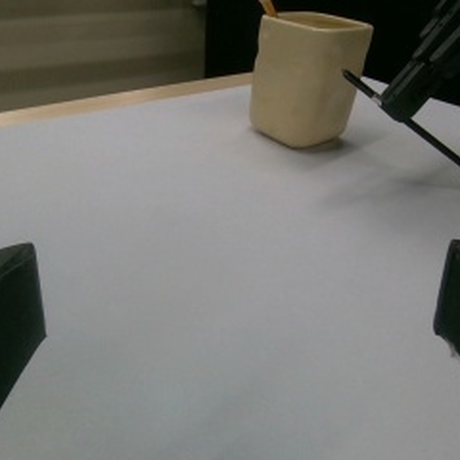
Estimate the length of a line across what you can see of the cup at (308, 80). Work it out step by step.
Physical size ≈ 9.6 cm
Endpoints: (253, 69), (353, 89)
Size in the image = √((353 - 253)² + (89 - 69)²) = 102 px
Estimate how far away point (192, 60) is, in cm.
190.7
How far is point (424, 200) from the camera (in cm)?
34.7
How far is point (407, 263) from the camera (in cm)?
27.5
